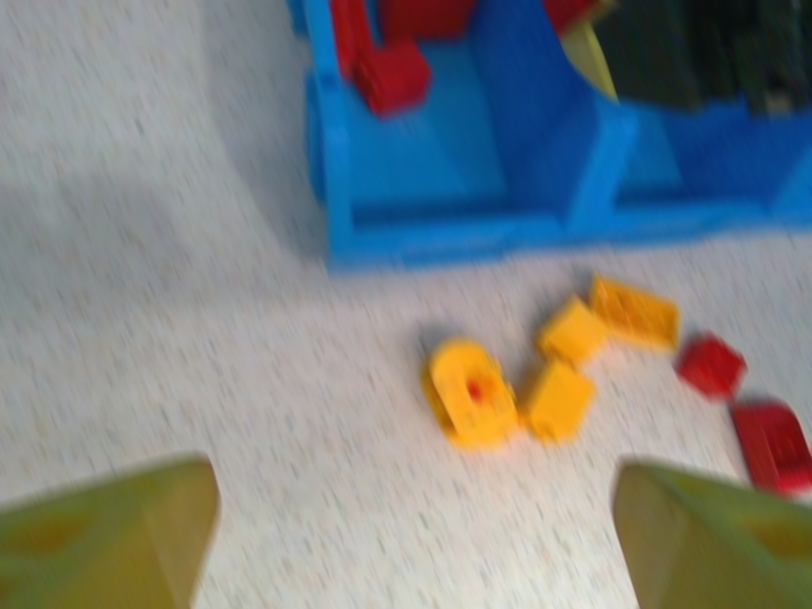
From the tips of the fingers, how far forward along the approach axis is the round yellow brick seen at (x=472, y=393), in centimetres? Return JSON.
{"result_cm": 16.1}
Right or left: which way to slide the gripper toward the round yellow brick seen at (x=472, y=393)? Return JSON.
{"result": "right"}
